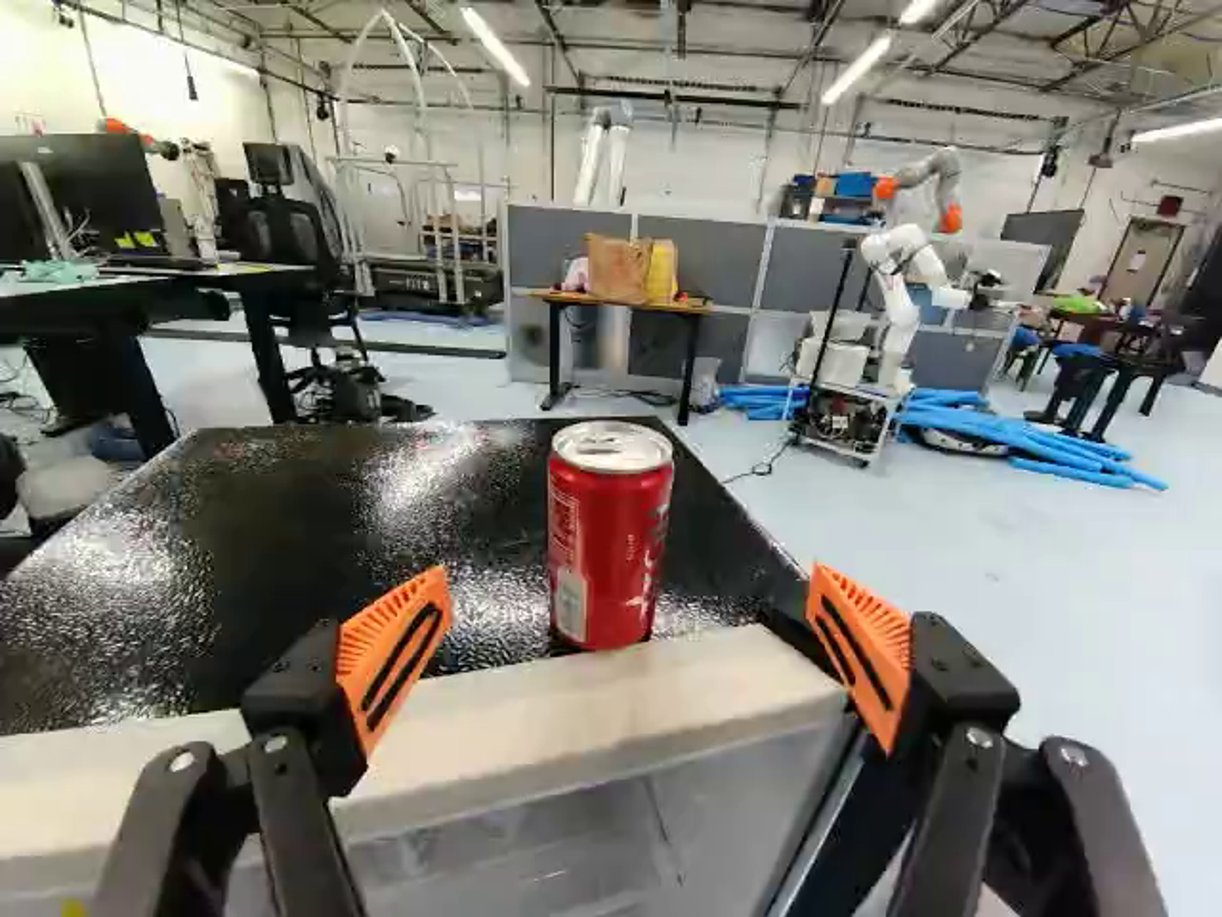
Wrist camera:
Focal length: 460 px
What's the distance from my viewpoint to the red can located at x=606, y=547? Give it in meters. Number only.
0.197

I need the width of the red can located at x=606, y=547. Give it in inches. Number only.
2.1

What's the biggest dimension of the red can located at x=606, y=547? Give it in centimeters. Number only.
11.1

